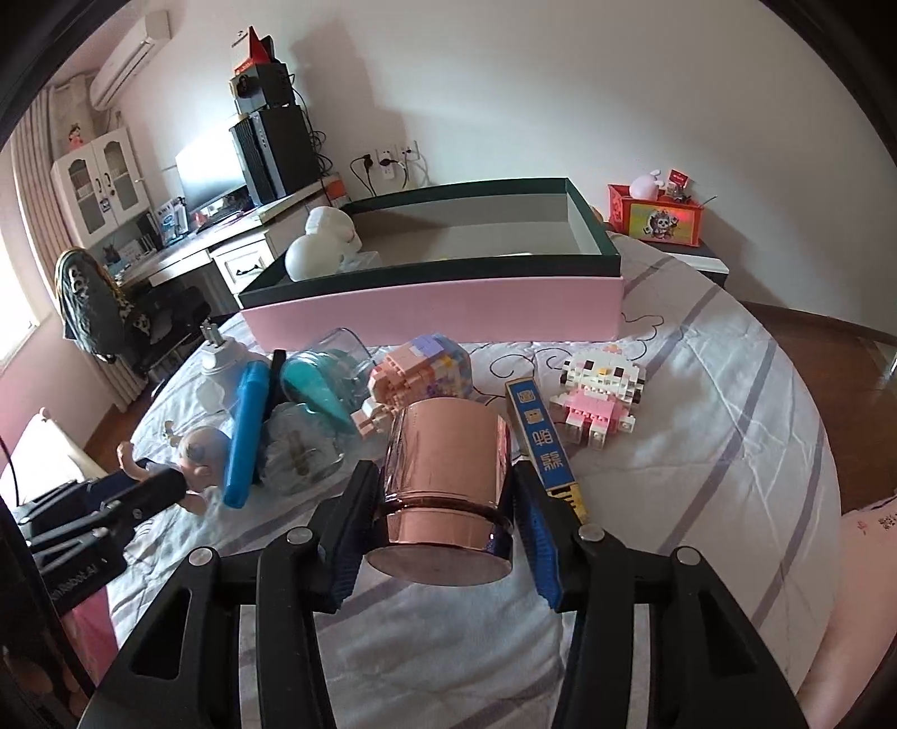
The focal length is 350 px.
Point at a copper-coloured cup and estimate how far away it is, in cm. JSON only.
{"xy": [443, 527], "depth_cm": 8.8}
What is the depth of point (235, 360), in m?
0.196
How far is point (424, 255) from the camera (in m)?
0.334
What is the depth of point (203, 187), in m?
1.157
